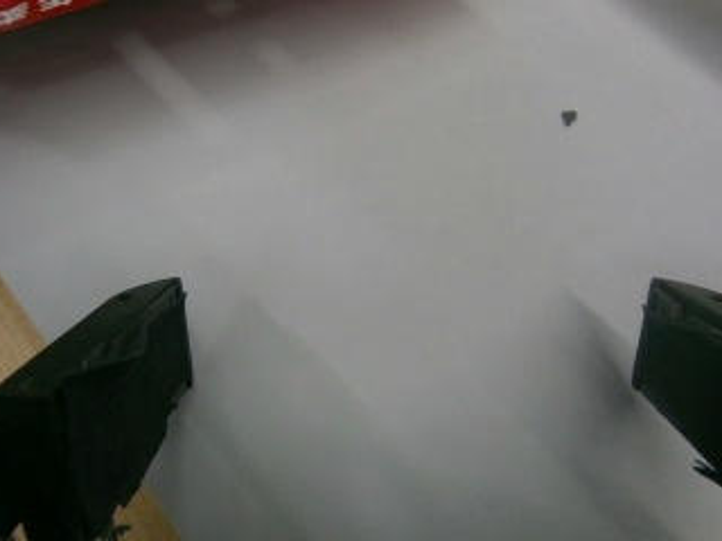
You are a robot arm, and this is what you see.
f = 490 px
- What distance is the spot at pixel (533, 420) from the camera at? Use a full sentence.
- In camera coordinates, the spot at pixel (533, 420) has a depth of 104 millimetres.
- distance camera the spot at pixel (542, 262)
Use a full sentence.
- The depth of the spot at pixel (542, 262) is 115 millimetres.
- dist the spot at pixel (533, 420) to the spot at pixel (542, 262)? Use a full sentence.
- A straight line from the spot at pixel (533, 420) to the spot at pixel (542, 262) would be 36 millimetres long.
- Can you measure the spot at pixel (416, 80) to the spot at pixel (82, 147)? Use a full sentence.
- Measured point to point, the spot at pixel (416, 80) and the spot at pixel (82, 147) are 87 millimetres apart.
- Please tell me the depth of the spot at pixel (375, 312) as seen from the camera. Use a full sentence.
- The distance between the lens and the spot at pixel (375, 312) is 111 millimetres.
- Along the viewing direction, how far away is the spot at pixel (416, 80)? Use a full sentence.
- The spot at pixel (416, 80) sits 131 millimetres from the camera.
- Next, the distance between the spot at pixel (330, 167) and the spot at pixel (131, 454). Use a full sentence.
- The actual distance between the spot at pixel (330, 167) and the spot at pixel (131, 454) is close to 78 millimetres.
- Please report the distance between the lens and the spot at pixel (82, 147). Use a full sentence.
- The range from the camera to the spot at pixel (82, 147) is 124 millimetres.
